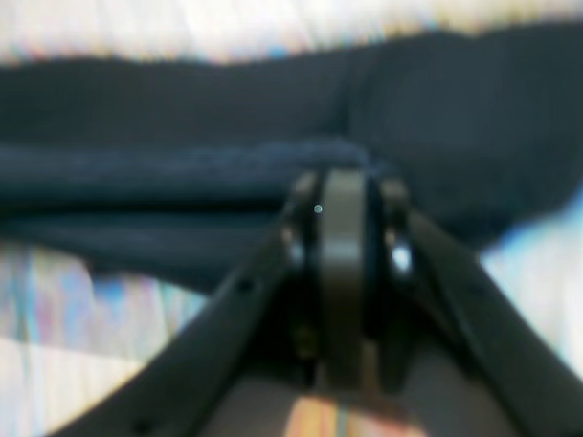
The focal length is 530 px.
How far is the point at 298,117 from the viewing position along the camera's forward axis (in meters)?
0.366

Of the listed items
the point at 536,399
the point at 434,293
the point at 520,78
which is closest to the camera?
the point at 536,399

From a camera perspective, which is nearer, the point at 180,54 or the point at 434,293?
the point at 434,293

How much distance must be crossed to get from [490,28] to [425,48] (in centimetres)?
5.2

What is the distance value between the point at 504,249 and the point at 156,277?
0.678ft

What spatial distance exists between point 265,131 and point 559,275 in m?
0.210

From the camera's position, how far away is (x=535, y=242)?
0.272 metres

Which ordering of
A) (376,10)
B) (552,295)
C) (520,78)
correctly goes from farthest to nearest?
(376,10) > (520,78) > (552,295)

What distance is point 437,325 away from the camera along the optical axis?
77mm

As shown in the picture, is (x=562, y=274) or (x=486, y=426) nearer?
(x=486, y=426)

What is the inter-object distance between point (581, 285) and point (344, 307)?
0.208 metres

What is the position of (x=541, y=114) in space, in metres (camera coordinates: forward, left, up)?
(0.313, -0.156, 0.065)

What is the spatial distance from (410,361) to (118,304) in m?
0.280

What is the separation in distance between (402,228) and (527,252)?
0.205 metres

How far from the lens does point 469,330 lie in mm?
69

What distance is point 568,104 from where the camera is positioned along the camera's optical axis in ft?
1.019

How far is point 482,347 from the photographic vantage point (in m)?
0.065

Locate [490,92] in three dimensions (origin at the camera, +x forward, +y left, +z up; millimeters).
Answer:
(329, -129, 82)

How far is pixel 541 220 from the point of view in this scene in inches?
10.94

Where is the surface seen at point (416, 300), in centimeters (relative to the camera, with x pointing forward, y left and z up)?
(8.4, -2.1, -1.4)

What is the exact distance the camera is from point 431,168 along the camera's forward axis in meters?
0.300

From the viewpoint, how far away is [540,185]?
11.33 inches
